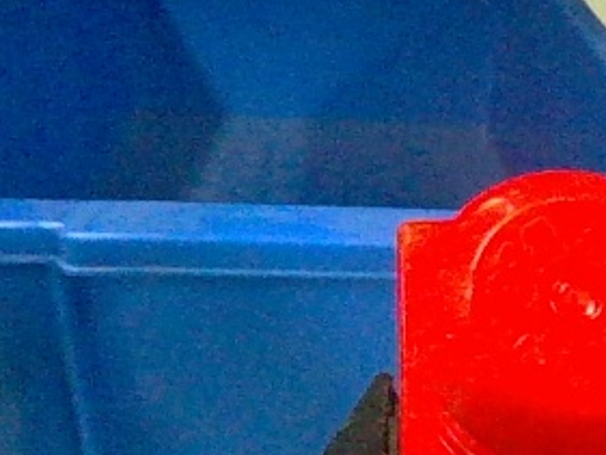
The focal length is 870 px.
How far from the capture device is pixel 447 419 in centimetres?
7.7

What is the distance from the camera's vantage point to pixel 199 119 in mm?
766

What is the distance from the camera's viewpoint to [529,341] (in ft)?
0.242

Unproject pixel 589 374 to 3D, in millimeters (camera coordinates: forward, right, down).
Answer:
(72, 25, 13)

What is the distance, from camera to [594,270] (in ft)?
0.247

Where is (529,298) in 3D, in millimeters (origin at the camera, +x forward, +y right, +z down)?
(75, 20, 6)

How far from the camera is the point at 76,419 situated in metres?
0.338

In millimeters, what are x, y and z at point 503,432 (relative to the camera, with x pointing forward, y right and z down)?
(74, 18, 18)

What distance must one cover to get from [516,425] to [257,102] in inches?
27.91

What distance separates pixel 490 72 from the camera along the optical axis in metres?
0.734

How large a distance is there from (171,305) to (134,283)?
1.4cm

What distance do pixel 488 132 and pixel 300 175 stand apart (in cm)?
17.7

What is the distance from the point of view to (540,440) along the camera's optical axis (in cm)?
7.4

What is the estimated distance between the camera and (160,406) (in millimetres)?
330

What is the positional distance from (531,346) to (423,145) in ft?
2.174

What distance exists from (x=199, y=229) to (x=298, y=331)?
53 mm

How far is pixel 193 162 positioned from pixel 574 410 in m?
0.649

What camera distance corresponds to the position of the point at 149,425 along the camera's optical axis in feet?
1.101
